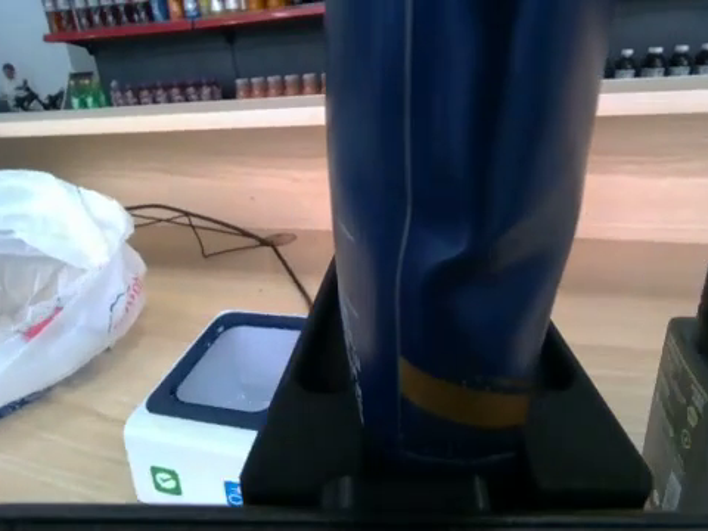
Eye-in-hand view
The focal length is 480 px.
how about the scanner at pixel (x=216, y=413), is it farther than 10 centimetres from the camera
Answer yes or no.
yes
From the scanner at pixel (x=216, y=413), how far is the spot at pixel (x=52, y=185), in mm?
352 millimetres
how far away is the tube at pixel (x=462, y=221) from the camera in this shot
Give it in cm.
5.0 centimetres
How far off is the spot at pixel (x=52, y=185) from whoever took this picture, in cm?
48.6 centimetres
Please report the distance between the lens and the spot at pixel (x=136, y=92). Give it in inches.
80.0 inches
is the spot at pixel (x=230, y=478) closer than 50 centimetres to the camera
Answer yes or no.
yes
